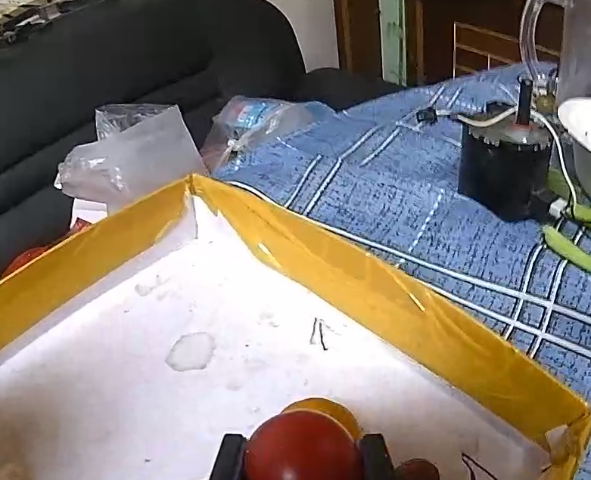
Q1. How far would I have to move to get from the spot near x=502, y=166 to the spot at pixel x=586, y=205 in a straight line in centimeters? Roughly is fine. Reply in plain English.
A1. Approximately 6 centimetres.

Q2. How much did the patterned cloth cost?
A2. I can't tell the cloth's price from the photo.

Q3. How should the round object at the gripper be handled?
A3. Grip it gently around its sides, using only enough force to stop it slipping or being crushed.

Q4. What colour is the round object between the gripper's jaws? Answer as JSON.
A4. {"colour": "red"}

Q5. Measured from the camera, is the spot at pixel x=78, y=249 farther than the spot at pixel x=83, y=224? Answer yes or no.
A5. no

